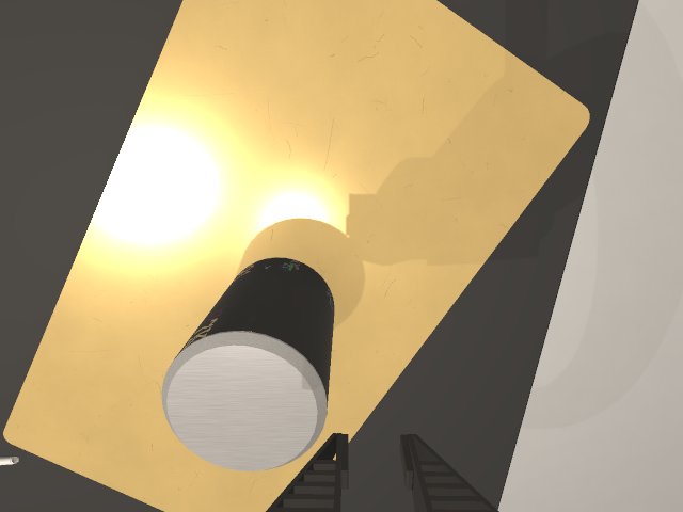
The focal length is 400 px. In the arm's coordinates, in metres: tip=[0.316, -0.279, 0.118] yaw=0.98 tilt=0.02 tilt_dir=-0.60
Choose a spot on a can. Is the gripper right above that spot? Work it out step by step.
Can: at (256, 370)
Where the gripper would land: (362, 298)
Offset right in the picture ≈ -0.048 m
Offset up in the picture ≈ 0.015 m, ignoring height (the point only appears below the landing spot because of the viewpoint)
Picture right, in the arm's axes = (cos(yaw), sin(yaw)) = (cos(0.98), sin(0.98)) = (0.557, 0.830)
Picture up, in the arm's axes = (-sin(yaw), cos(yaw)) = (-0.830, 0.557)
Move = offset right · picture right + offset up · picture up = -0.048 · (0.557, 0.830) + 0.015 · (-0.830, 0.557) = (-0.039, -0.031) m
Target = tip + move = (0.316, -0.279) + (-0.039, -0.031) = (0.277, -0.310) m
Length of the move = √((-0.039)² + (-0.031)²) = 0.050 m
Lined up (within 0.02 m)? 0.050 ≥ 0.02, so no
